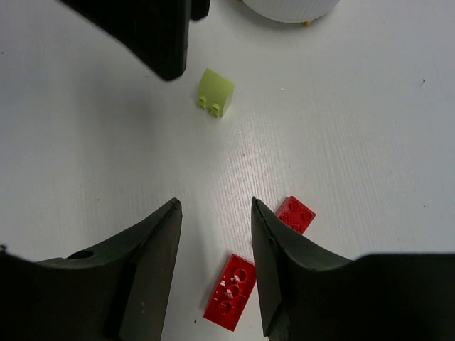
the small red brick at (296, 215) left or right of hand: right
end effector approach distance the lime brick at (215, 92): 153 millimetres
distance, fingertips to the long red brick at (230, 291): 145 millimetres
